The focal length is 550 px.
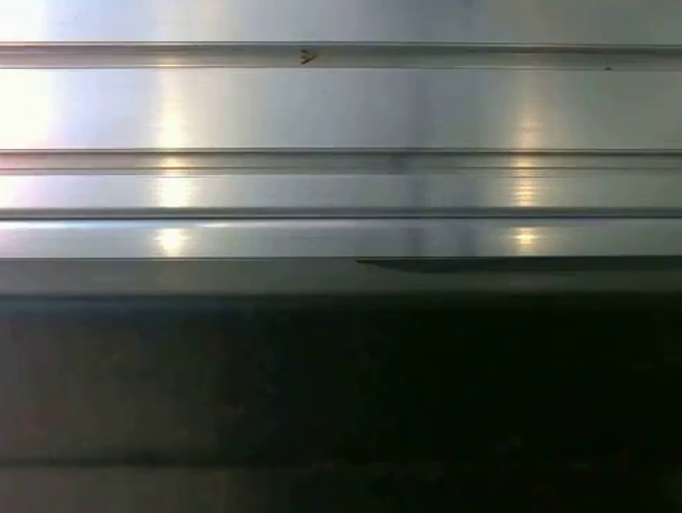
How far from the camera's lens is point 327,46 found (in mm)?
203

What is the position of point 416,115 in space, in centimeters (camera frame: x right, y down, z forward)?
(2.8, -5.3, 20.4)

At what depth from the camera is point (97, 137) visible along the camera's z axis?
0.653 ft

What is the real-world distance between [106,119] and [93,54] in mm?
25

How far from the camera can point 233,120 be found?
201 millimetres

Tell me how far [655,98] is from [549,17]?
0.169ft

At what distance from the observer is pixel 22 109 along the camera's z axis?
19.7 cm

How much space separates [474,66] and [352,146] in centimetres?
5.5

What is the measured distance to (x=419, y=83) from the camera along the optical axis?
20.4cm

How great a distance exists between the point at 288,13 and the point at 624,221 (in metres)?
0.153

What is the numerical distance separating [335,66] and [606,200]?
0.387 feet

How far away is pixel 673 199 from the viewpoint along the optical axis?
0.216m

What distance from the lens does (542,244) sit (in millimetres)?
217

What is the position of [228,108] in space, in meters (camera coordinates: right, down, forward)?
(-0.042, -0.055, 0.201)

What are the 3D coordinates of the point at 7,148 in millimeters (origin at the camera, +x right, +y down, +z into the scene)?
(-124, -40, 197)

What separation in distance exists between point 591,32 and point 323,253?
13.2 centimetres

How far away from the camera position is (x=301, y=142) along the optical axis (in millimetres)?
203

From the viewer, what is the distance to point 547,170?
0.213m
